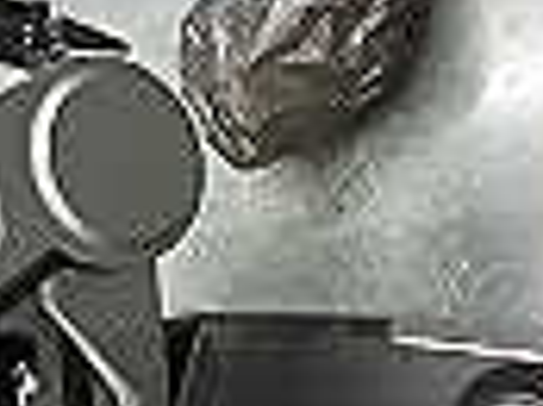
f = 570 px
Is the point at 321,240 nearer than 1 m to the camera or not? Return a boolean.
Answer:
True
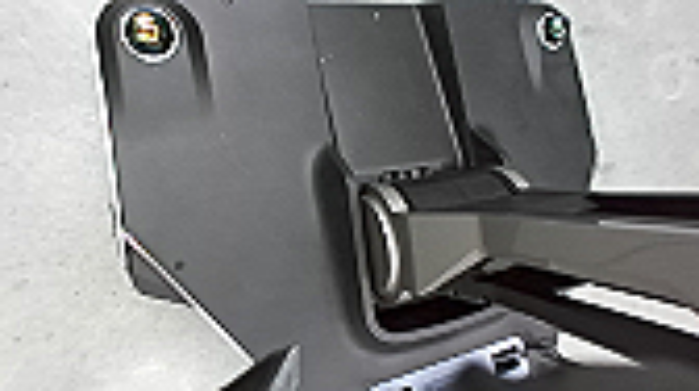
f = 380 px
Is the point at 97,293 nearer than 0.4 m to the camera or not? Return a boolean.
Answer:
False
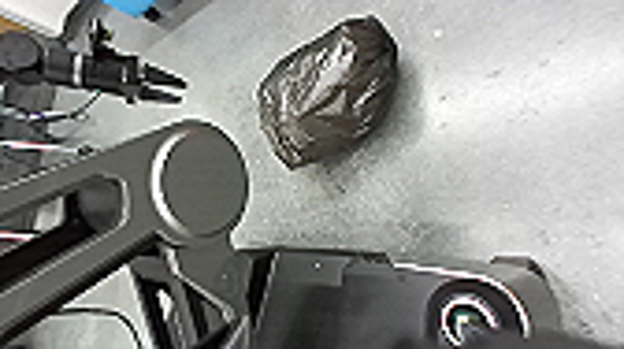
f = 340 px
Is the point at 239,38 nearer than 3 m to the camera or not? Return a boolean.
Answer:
True
